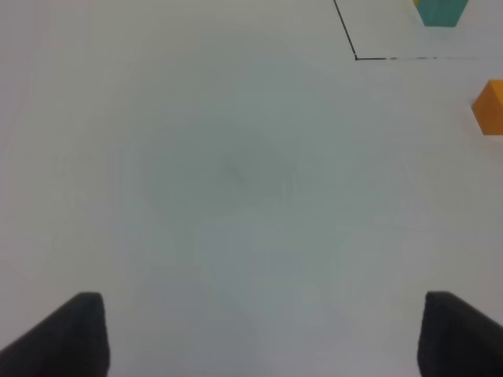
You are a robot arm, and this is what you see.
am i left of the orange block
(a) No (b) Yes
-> b
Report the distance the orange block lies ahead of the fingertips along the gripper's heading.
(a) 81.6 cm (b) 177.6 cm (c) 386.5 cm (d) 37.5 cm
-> d
